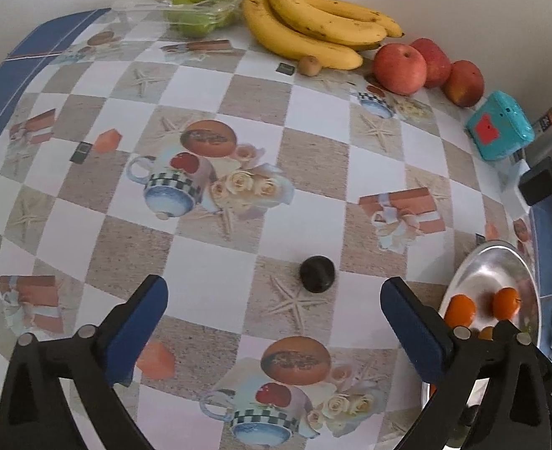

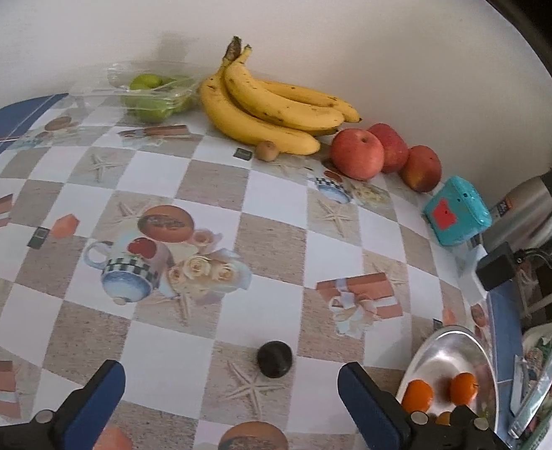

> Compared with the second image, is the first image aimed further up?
no
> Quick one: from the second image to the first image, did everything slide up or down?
up
